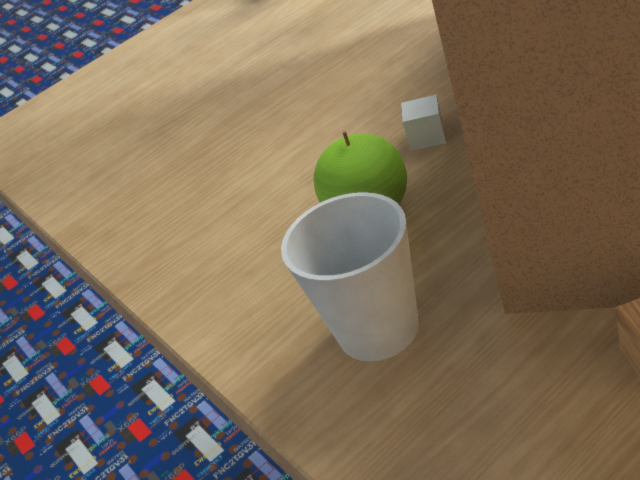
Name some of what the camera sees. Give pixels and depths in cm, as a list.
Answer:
- cup [366, 294]: 43.1 cm

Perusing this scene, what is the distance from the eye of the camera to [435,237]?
0.538 metres

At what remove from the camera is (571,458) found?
1.287 feet

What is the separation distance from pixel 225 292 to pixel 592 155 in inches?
10.41

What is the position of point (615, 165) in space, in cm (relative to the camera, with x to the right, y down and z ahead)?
(13.7, -3.5, 39.1)

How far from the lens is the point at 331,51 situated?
0.775 m

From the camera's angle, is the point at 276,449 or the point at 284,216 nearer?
the point at 276,449

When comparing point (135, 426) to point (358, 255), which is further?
point (135, 426)

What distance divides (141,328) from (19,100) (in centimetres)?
281.2

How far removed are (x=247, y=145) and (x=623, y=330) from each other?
0.372m

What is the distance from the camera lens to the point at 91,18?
3573 millimetres

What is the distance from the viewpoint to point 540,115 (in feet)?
1.249

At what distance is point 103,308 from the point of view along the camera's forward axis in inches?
79.78

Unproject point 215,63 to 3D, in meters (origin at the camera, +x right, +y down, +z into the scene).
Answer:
(-0.103, -0.174, 0.830)

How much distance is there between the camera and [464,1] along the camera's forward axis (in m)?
0.351

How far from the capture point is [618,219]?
411 mm

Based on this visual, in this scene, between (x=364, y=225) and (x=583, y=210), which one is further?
(x=364, y=225)

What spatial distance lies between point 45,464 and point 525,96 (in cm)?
155.7
